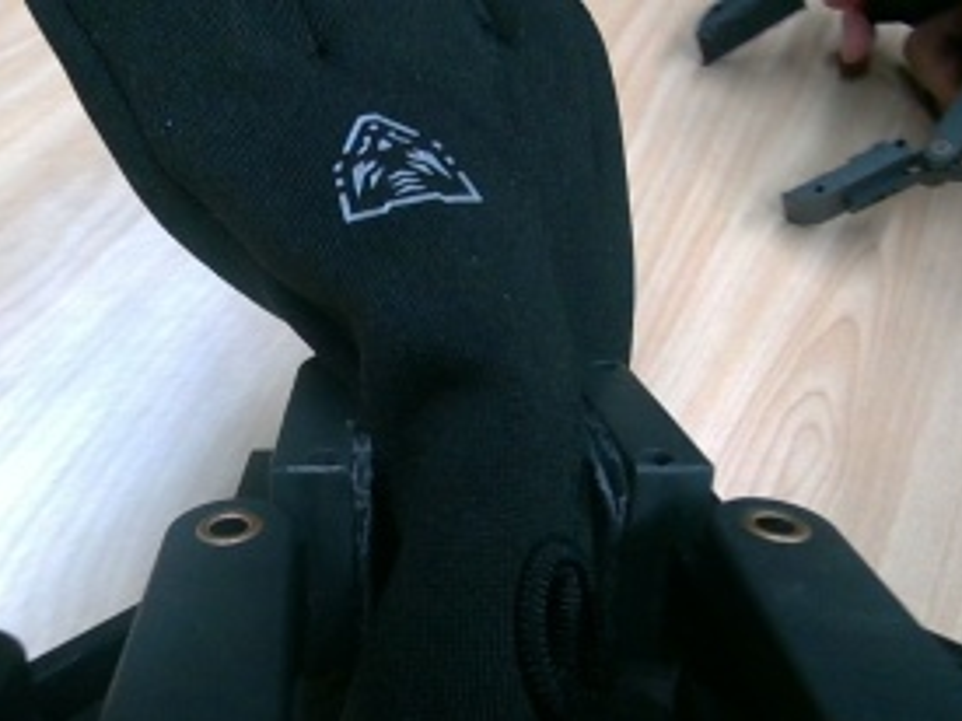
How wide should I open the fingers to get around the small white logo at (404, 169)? 1.5 centimeters
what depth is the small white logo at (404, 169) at 9.4 centimeters
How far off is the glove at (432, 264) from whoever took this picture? 9.1 centimeters
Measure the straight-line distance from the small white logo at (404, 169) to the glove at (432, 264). 1.4 centimeters
